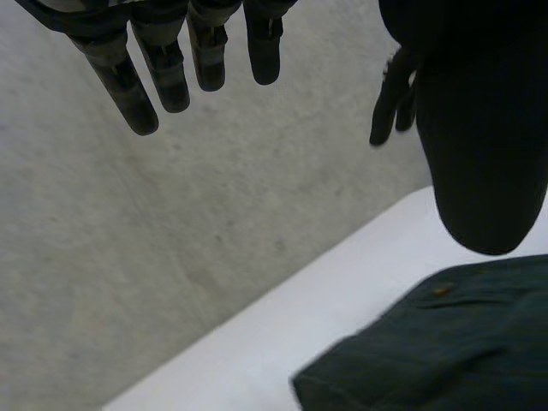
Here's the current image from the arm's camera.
| lens-to-pixel (346,254) distance | 724 mm |
| real distance pixel (213,134) to pixel (77,113) | 247 mm |
| pixel (47,333) depth value | 539 mm |
| pixel (77,113) camera depth | 592 mm |
| pixel (213,134) z-depth | 697 mm |
